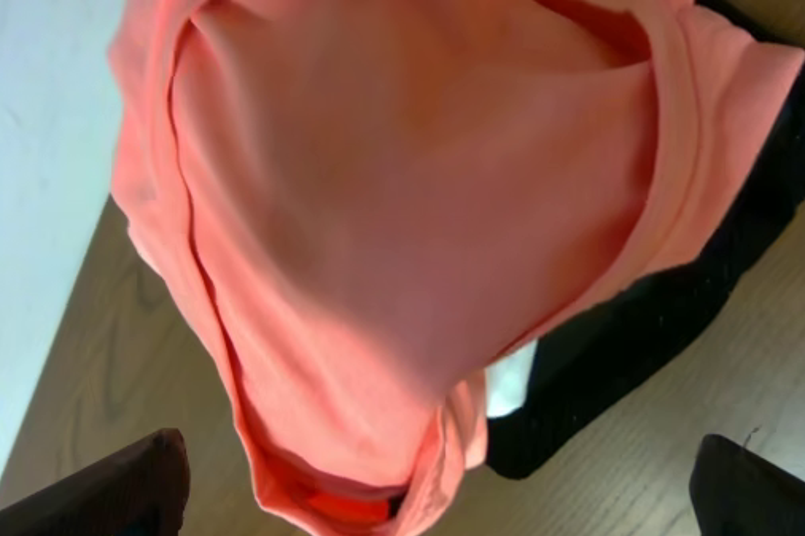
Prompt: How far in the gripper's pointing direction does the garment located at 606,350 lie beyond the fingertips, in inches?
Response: Roughly 7.3 inches ahead of the tips.

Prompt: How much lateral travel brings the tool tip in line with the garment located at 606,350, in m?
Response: Roughly 0.095 metres right.

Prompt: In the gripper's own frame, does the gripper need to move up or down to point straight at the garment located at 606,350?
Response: The gripper should go down.

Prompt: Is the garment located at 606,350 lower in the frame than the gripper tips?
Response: No.

